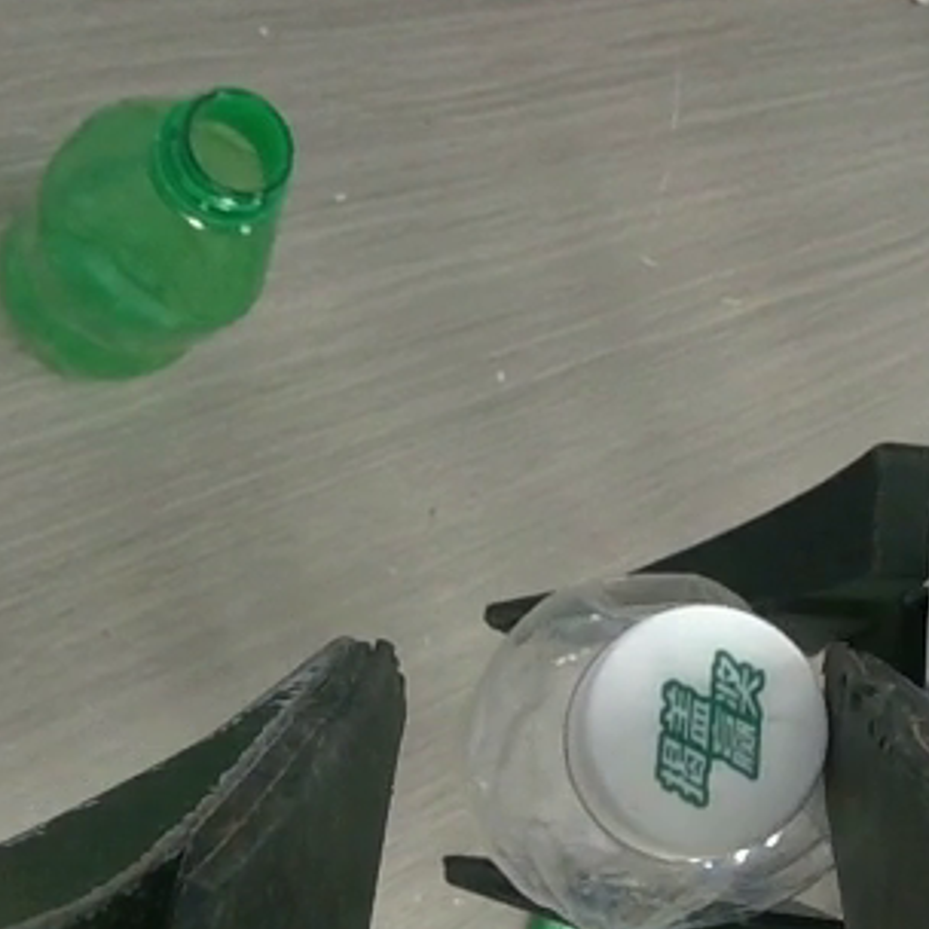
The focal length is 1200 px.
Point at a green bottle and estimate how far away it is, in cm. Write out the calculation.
Location: (145, 242)
Edge pixels: (35, 206), (271, 258)
Size in the image = √((271 − 35)² + (258 − 206)²) = 242 px
Actual size ≈ 5.9 cm
Distance = focal length × actual size / size in the image = 1200 × 5.9 / 242 = 29.3 cm
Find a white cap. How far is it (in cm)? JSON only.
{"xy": [698, 716], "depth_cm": 14.0}
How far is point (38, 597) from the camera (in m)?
0.378
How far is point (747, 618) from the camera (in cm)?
14.3
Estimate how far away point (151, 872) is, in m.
0.077
